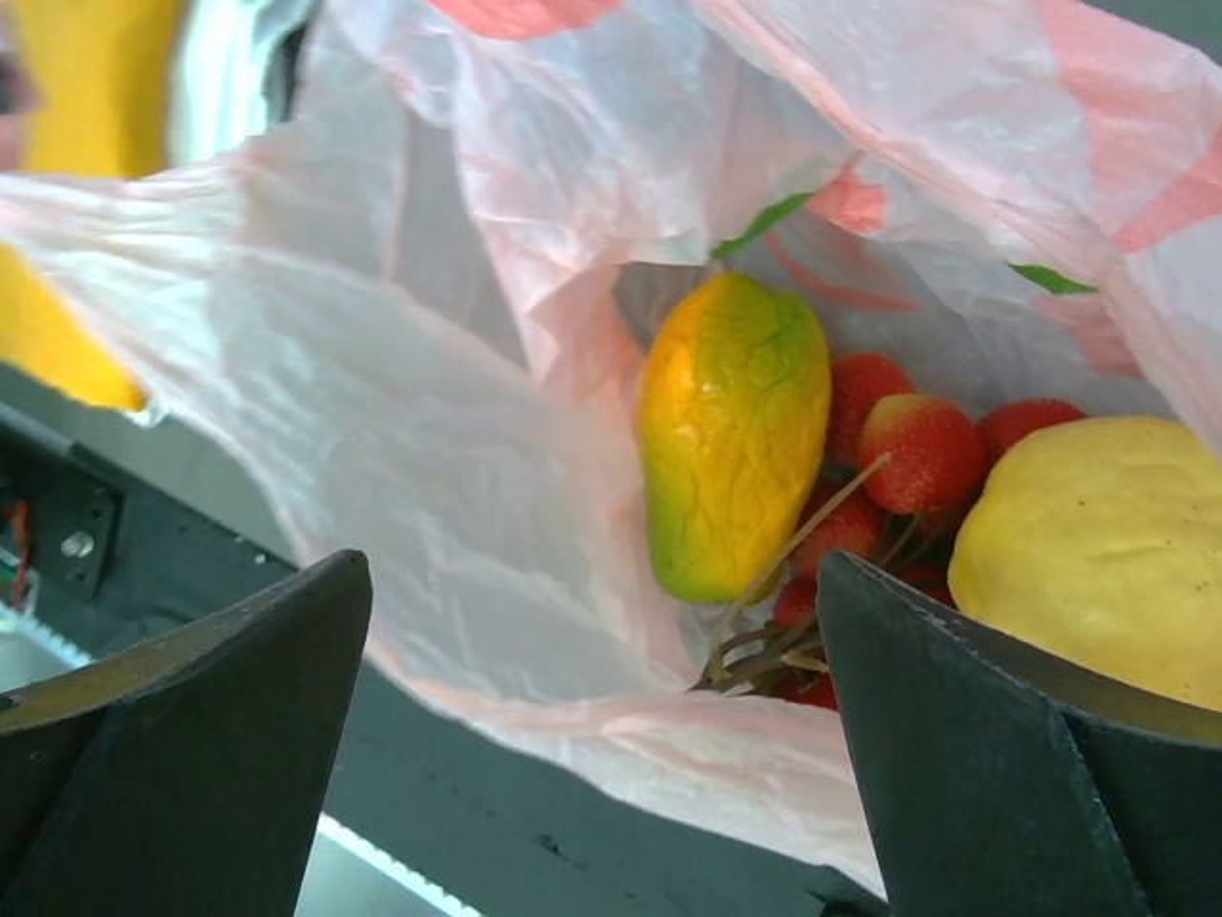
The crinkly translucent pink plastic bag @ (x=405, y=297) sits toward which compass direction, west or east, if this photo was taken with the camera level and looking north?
west
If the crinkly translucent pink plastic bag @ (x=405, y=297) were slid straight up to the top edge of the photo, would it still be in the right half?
no
